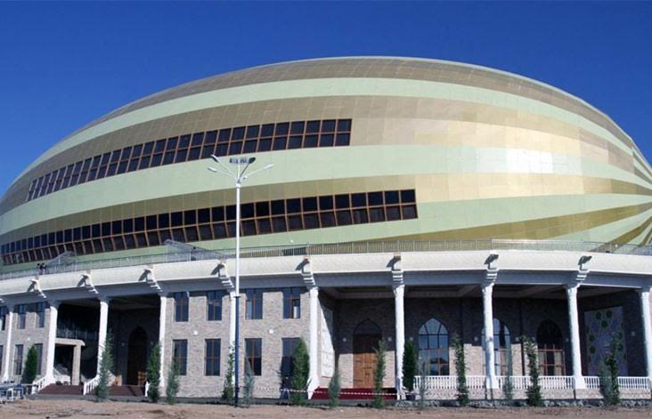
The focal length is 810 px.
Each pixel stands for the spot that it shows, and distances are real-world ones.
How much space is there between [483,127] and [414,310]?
11.5m

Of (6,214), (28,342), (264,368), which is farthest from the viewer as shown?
(6,214)

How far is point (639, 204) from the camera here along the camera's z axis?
158 ft

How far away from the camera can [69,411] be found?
1230 inches

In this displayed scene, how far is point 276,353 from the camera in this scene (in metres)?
44.4

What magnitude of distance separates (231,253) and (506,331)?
55.5 feet

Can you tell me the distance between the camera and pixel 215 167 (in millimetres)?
50219

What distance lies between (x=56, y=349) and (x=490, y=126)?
3232 centimetres

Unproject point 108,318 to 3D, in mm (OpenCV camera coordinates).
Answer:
(-15191, 7642, 56344)

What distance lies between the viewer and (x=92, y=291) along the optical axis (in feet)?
164

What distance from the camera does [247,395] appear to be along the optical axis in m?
36.7

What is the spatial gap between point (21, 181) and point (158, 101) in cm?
1618

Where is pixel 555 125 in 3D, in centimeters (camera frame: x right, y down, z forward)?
(1355, -495, 4772)

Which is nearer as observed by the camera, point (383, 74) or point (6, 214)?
point (383, 74)

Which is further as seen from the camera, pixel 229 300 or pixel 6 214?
pixel 6 214

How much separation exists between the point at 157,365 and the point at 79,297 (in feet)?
38.0

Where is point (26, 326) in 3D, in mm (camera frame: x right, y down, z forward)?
(-20072, 7874, 54094)

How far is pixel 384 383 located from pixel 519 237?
1166 centimetres

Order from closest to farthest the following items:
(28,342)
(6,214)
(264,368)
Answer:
(264,368) → (28,342) → (6,214)

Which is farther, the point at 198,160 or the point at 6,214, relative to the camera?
the point at 6,214

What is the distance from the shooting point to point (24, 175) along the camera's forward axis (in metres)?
66.8

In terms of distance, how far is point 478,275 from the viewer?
42906mm

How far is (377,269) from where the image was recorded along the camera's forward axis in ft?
141
